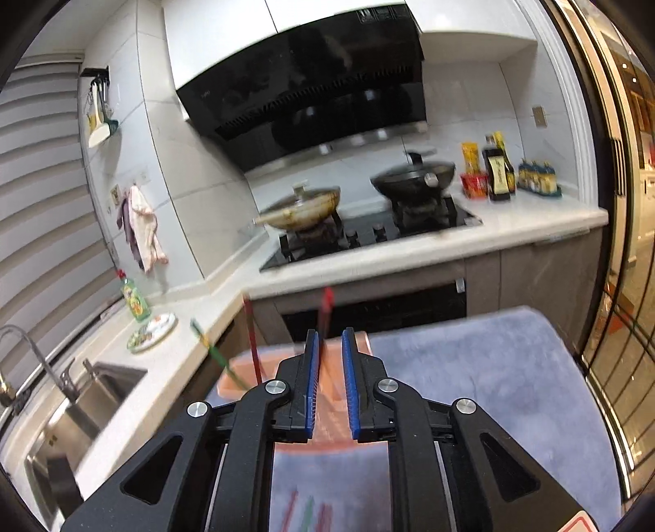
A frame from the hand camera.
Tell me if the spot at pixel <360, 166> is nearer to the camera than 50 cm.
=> No.
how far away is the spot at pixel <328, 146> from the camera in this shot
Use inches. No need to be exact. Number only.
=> 40
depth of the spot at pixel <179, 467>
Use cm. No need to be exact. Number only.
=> 4
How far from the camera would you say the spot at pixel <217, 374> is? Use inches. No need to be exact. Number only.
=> 23
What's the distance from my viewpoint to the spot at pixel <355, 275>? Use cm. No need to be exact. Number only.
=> 69
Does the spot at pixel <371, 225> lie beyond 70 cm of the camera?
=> Yes.
